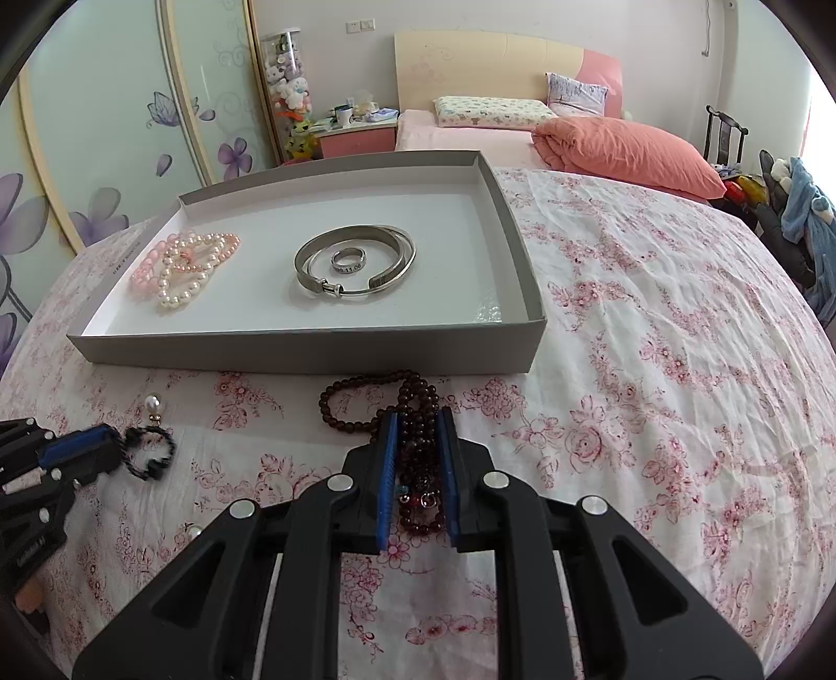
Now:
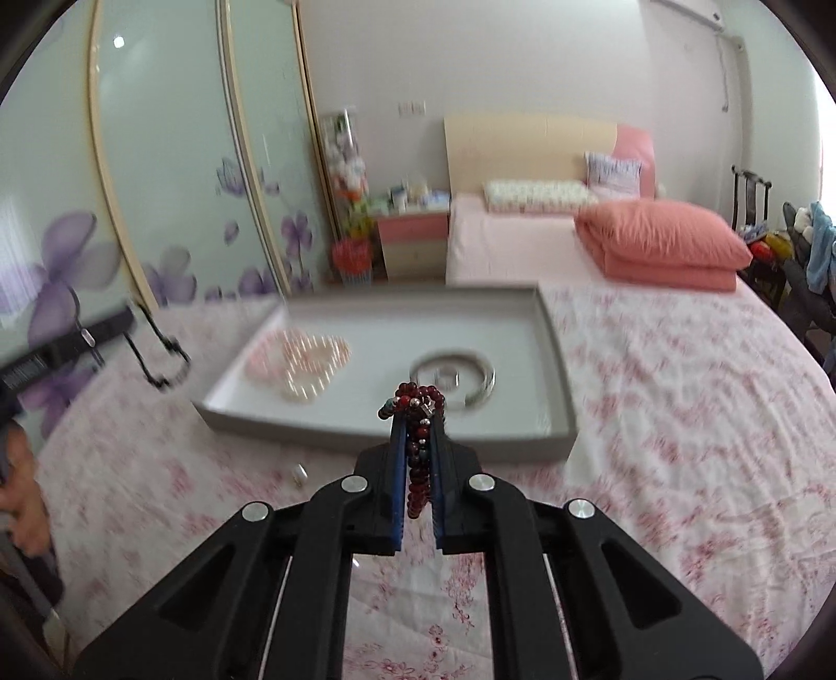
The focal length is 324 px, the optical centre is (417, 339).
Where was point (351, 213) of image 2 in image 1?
[292, 132]
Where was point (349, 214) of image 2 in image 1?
[290, 133]
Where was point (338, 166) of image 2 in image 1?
[279, 86]
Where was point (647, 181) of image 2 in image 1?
[612, 106]
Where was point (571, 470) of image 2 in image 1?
[538, 386]
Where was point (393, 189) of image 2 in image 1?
[337, 107]
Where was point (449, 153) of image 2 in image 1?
[398, 68]
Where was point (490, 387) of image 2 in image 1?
[408, 266]
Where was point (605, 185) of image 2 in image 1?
[567, 106]
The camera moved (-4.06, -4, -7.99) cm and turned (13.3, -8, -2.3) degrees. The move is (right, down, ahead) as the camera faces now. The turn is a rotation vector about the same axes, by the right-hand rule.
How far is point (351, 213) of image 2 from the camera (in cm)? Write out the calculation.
Same point in image 1: (292, 132)
Lens distortion: too large to triangulate
Depth by eye: about 205.2 cm
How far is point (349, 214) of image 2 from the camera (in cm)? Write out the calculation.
Same point in image 1: (290, 133)
Lens distortion: too large to triangulate
Depth by eye: about 209.6 cm
